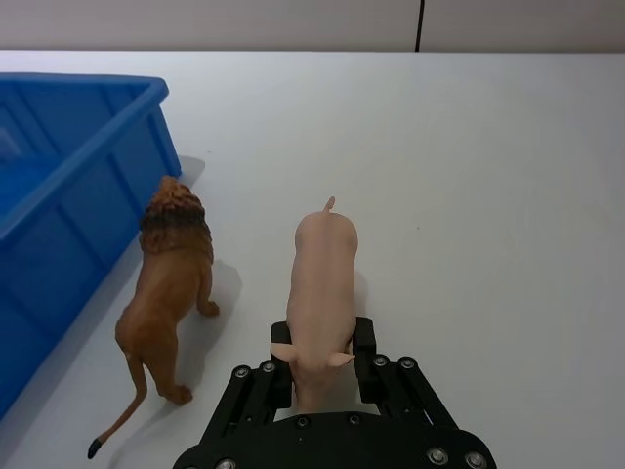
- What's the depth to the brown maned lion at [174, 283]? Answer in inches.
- 7 inches.
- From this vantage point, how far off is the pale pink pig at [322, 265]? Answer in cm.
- 17 centimeters.
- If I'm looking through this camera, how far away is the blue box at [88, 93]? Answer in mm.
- 277 millimeters.
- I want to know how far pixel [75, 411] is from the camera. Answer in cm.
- 18 centimeters.
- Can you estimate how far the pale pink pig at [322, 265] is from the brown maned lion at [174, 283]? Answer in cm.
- 7 centimeters.
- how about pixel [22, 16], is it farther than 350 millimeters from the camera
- Yep.
